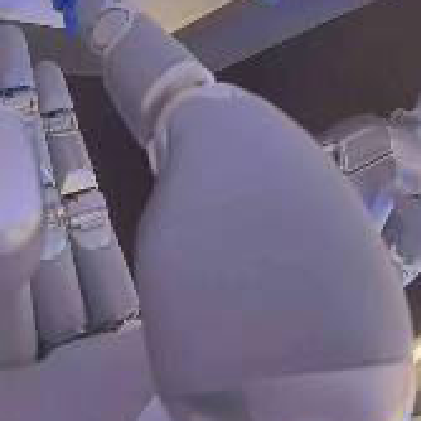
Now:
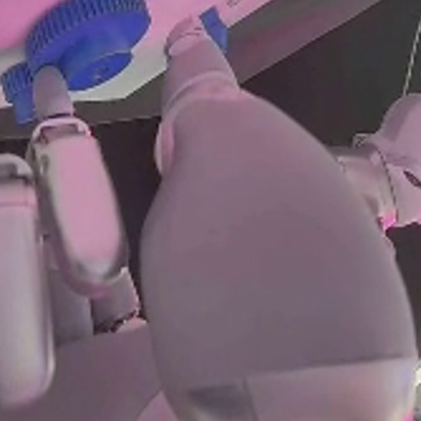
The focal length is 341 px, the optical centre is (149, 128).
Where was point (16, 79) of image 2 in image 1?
out of view
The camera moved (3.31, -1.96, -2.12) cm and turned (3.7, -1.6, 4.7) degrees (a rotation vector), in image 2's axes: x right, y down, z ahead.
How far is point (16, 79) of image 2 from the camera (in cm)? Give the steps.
Same point in image 1: out of view, so can't triangulate
Depth by eye ≈ 16.0 cm
